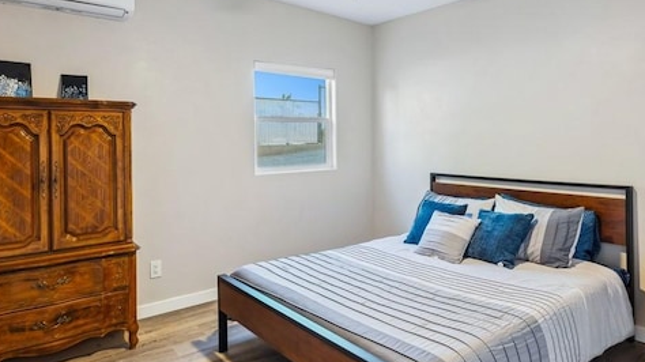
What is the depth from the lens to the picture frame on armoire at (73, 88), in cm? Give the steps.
Opposite edges: (59, 86), (88, 86)
Real size across the line of sight ≈ 20.1 cm
Size in the image = 88 - 59 = 29 px
Focal length ≈ 440 px
Depth = focal length · real size / size in the image = 440 · 20.1 / 29 = 305.0 cm
